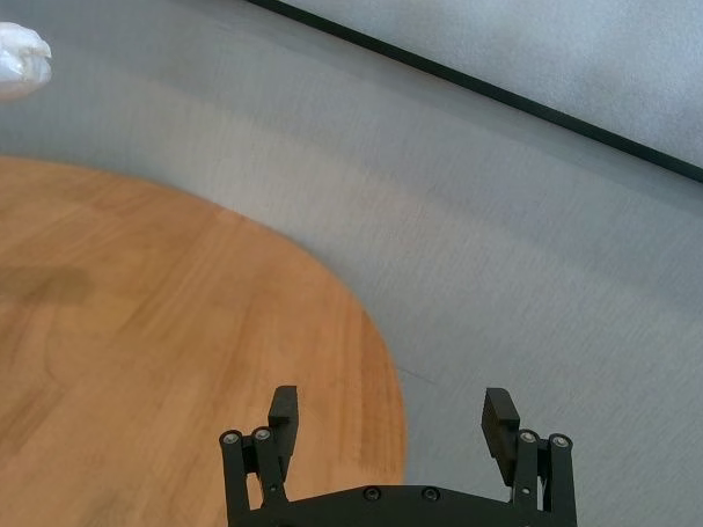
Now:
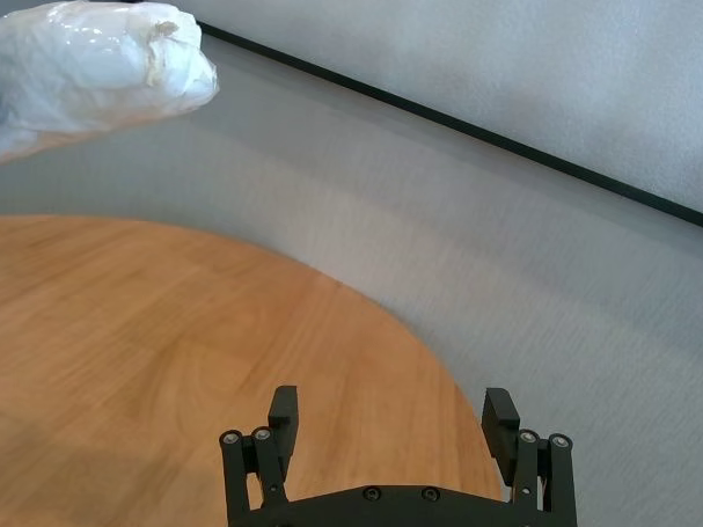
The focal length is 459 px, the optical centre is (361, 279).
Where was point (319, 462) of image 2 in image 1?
[211, 395]
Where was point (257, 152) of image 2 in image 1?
[139, 74]
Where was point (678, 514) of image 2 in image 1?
[572, 414]
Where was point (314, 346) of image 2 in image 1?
[212, 281]
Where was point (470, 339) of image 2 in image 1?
[380, 267]
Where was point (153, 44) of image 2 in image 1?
moved
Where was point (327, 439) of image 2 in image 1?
[221, 372]
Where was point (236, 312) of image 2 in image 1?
[122, 250]
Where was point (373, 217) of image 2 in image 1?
[273, 143]
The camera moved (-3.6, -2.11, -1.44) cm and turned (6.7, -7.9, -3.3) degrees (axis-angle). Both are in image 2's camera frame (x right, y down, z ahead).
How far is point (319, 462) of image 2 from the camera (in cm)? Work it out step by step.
Same point in image 1: (211, 395)
Lens distortion: small
Without the rotation = (211, 395) rotated by (-6.7, 7.9, 3.3) degrees = (267, 442)
Shift in x = 267 - 319 = -52 px
Pixels from centre = 267 - 361 = -94 px
Depth = (focal length · move right - pixels from centre · move ahead) / shift = (459 · (-3.6) - (-94) · (-1.44)) / (-52) = (-1652.4 - 135.36) / (-52) = -1787.76 / (-52) = 34.4 cm
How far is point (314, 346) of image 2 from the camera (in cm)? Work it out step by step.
Same point in image 1: (212, 281)
Lens distortion: small
Without the rotation = (212, 281) rotated by (-6.7, 7.9, 3.3) degrees = (277, 327)
Shift in x = 277 - 314 = -37 px
Pixels from centre = 277 - 361 = -84 px
Depth = (focal length · move right - pixels from centre · move ahead) / shift = (459 · (-3.6) - (-84) · (-1.44)) / (-37) = (-1652.4 - 120.96) / (-37) = -1773.36 / (-37) = 47.9 cm
